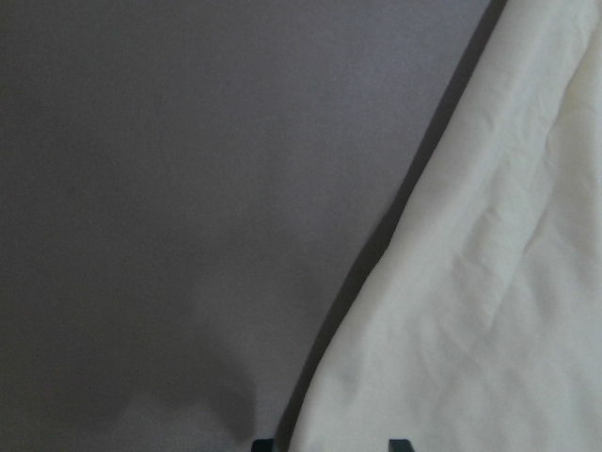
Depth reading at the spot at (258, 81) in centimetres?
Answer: 15.8 centimeters
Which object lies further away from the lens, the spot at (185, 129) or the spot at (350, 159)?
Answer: The spot at (350, 159)
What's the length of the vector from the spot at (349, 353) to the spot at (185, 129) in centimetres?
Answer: 10.5 centimeters
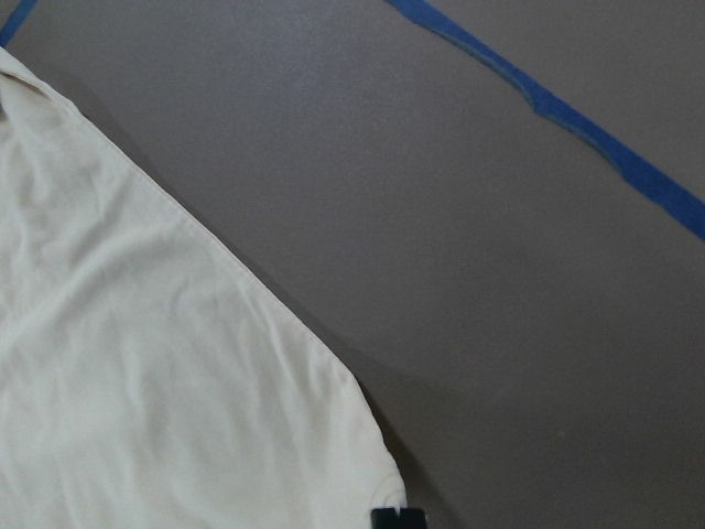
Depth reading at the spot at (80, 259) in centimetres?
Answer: 25.0 centimeters
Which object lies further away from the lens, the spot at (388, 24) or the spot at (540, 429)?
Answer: The spot at (388, 24)
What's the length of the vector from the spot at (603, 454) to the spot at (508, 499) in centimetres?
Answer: 3.7 centimeters
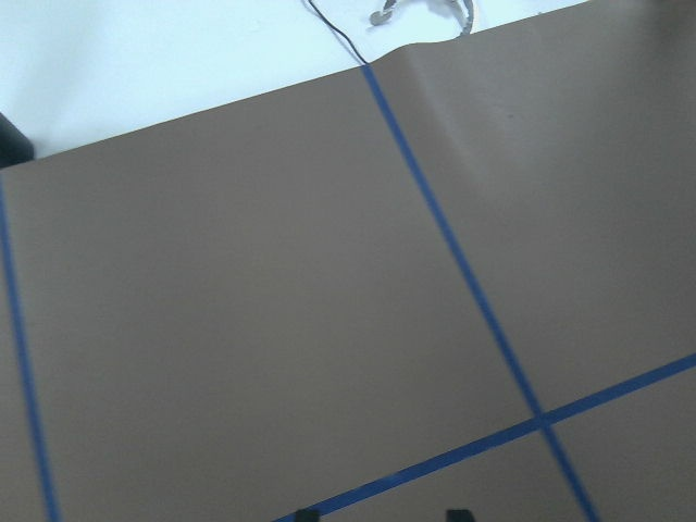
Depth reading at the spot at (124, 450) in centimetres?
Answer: 41.5 centimeters
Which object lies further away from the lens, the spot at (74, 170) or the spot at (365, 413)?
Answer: The spot at (74, 170)
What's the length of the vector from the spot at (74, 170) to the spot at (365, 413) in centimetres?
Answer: 37.5 centimeters
